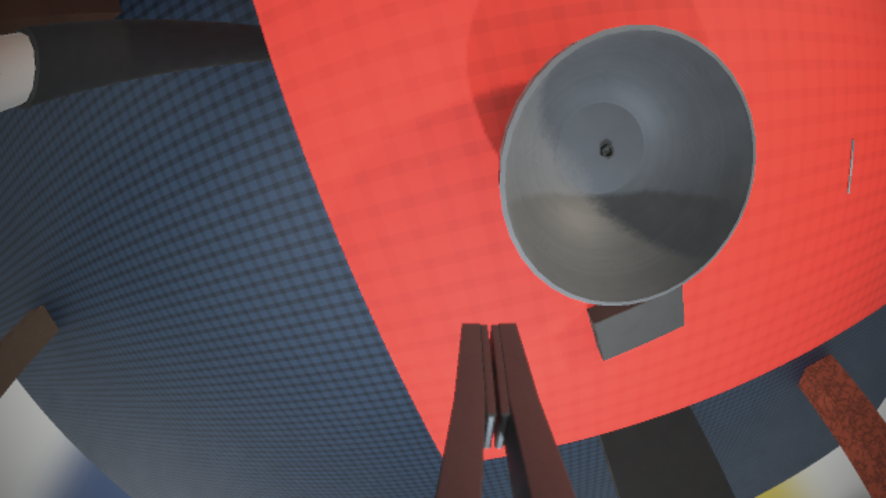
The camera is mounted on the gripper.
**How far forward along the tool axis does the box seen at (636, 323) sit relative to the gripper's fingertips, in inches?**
around 6.9 inches

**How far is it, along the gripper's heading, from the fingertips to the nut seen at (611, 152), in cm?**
around 19.1 centimetres

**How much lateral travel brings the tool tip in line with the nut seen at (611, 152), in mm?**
right by 108 millimetres

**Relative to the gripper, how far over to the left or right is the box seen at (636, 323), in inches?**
right by 6.3 inches

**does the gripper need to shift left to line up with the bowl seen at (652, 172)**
no

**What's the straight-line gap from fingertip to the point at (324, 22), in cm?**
around 24.0 centimetres

